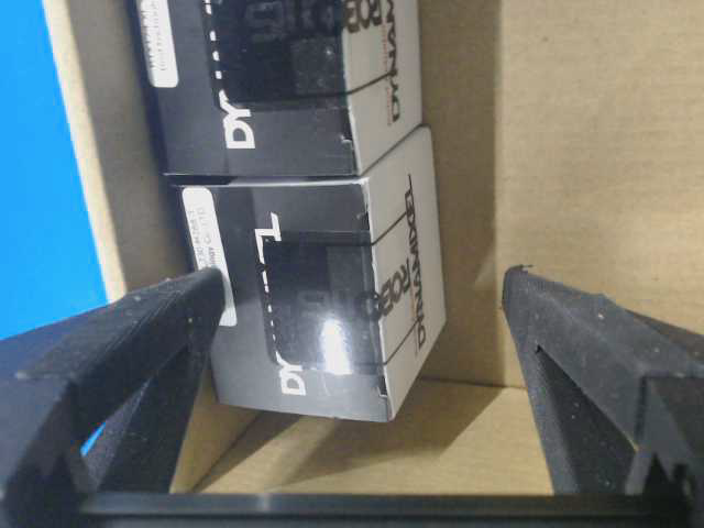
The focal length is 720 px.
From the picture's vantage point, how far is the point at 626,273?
182mm

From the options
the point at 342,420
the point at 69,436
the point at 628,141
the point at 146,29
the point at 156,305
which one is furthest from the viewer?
the point at 342,420

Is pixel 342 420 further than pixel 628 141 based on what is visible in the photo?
Yes

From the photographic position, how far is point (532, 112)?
174mm

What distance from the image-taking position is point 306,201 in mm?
147

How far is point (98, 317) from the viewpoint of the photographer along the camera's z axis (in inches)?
4.59

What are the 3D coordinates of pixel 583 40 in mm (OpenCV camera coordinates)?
(54, -53, 163)

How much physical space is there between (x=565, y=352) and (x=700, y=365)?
0.097 feet

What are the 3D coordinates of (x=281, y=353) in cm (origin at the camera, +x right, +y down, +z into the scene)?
(-1.5, 1.9, 16.6)

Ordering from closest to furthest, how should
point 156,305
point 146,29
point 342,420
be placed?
point 156,305 → point 146,29 → point 342,420

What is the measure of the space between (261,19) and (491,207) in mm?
81

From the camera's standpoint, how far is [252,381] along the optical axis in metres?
0.172

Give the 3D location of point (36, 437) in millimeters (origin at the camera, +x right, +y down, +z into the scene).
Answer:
(-35, 19, 81)

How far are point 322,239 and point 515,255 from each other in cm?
6.4

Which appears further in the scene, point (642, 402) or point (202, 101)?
point (202, 101)

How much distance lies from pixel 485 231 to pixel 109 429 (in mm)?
109

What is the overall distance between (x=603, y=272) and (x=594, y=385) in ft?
0.267

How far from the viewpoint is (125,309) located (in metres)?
0.121

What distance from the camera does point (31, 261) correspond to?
0.830 ft

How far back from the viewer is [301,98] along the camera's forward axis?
0.139 m

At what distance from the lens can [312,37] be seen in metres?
0.134

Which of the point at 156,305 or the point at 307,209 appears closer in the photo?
the point at 156,305

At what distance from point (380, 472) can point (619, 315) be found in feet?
0.279
